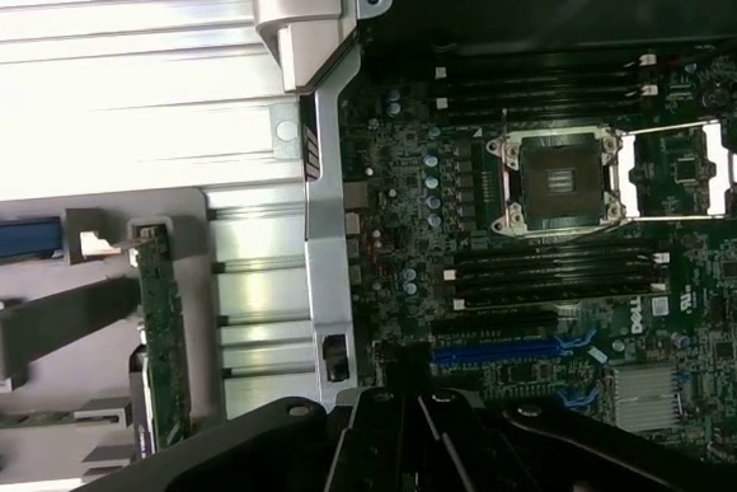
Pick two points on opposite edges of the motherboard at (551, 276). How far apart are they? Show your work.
True span ≈ 24.1 cm
Opposite edges: (545, 57), (555, 397)
Apparent span = √((555 − 545)² + (397 − 57)²) = 340 px
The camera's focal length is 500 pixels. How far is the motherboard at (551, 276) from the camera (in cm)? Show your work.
Depth = focal length × true span / apparent span = 500 × 24.1 / 340 = 35.4 cm
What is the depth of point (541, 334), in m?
0.36
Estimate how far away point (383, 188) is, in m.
0.35
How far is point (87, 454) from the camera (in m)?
0.37
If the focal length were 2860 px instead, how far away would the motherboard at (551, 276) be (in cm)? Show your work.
Depth = focal length × true span / apparent span = 2860 × 24.1 / 340 = 202.7 cm
